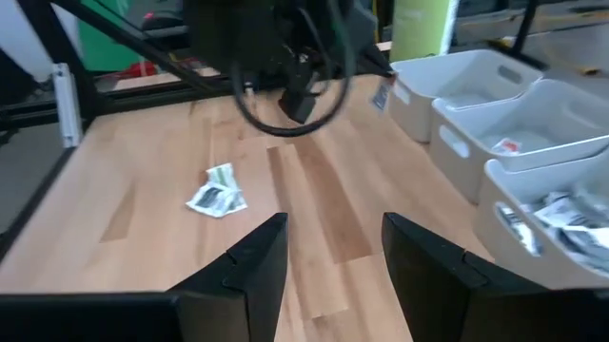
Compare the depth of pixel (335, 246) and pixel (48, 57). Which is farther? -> Pixel (48, 57).
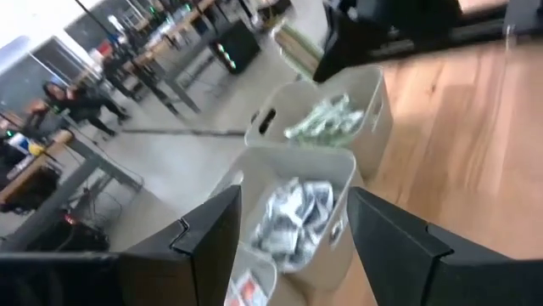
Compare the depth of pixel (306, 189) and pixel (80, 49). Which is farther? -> Pixel (80, 49).
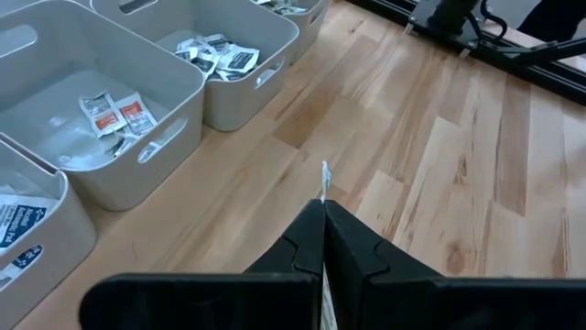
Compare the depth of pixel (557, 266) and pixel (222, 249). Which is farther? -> Pixel (557, 266).
